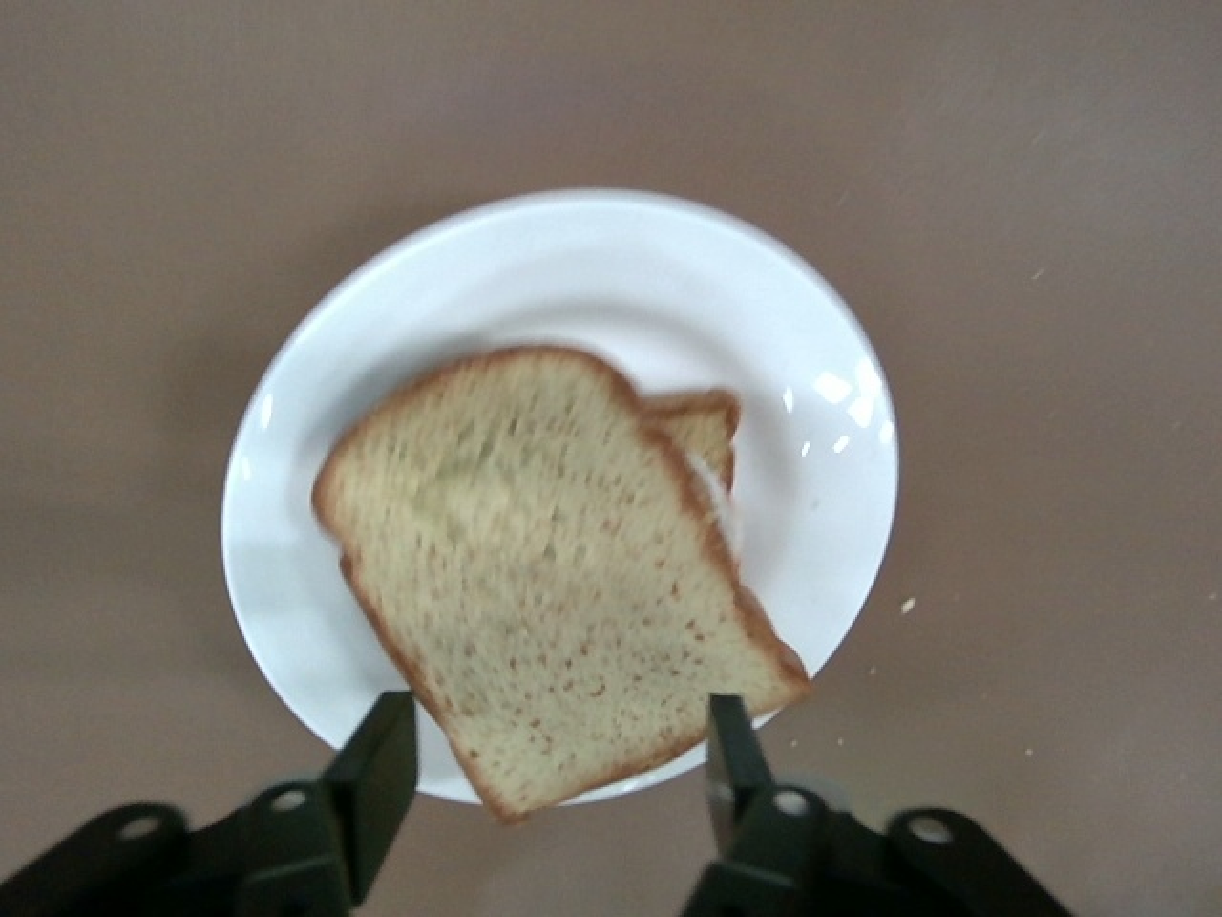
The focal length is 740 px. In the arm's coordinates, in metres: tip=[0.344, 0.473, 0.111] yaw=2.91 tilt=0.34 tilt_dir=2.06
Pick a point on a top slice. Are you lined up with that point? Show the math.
Top slice: pixel (556, 593)
Going straight down, the gripper lands at: (530, 590)
Offset right in the picture ≈ 0.008 m
Offset up in the picture ≈ -0.001 m
Picture right, in the arm's axes = (cos(yaw), sin(yaw)) = (cos(2.91), sin(2.91)) = (-0.973, 0.230)
Picture up, in the arm's axes = (-sin(yaw), cos(yaw)) = (-0.230, -0.973)
Move = offset right · picture right + offset up · picture up = 0.008 · (-0.973, 0.230) + (-0.001) · (-0.230, -0.973) = (-0.008, 0.003) m
Goal = tip + move = (0.344, 0.473) + (-0.008, 0.003) = (0.336, 0.476) m
Distance to move = √((-0.008)² + 0.003²) = 0.009 m
Lined up (within 0.02 m)? 0.009 < 0.02, so yes
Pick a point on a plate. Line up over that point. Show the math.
Plate: pixel (575, 270)
Going straight down, the gripper lands at: (530, 590)
Offset right in the picture ≈ 0.022 m
Offset up in the picture ≈ 0.088 m
Picture right, in the arm's axes = (cos(yaw), sin(yaw)) = (cos(2.91), sin(2.91)) = (-0.973, 0.230)
Picture up, in the arm's axes = (-sin(yaw), cos(yaw)) = (-0.230, -0.973)
Move = offset right · picture right + offset up · picture up = 0.022 · (-0.973, 0.230) + 0.088 · (-0.230, -0.973) = (-0.042, -0.081) m
Goal = tip + move = (0.344, 0.473) + (-0.042, -0.081) = (0.302, 0.392) m
Distance to move = √((-0.042)² + (-0.081)²) = 0.091 m
Lined up before the move (within 0.02 m)? 0.091 ≥ 0.02, so no
